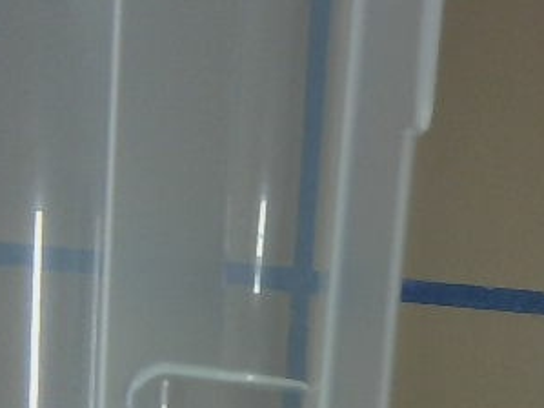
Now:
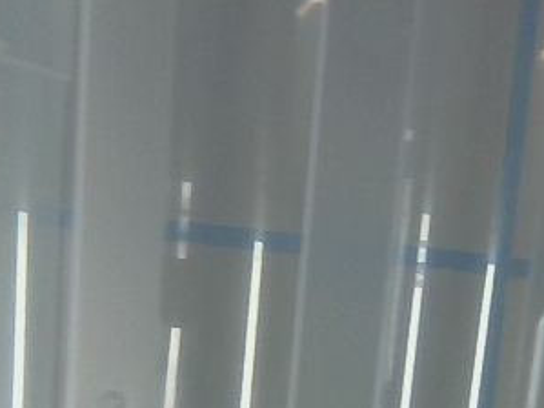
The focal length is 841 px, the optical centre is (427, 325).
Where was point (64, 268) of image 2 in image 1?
out of view
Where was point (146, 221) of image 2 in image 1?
out of view
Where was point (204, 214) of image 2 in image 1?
out of view
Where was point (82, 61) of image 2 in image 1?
out of view
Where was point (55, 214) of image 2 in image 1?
out of view
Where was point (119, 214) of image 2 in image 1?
out of view
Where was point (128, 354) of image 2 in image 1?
out of view
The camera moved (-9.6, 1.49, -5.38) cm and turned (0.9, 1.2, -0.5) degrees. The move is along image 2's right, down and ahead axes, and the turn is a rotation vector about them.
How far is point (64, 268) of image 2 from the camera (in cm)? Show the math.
Same point in image 1: out of view, so can't triangulate
Depth by eye ≈ 40.3 cm
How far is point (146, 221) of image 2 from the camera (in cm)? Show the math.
Same point in image 1: out of view, so can't triangulate
Depth by eye ≈ 40.1 cm
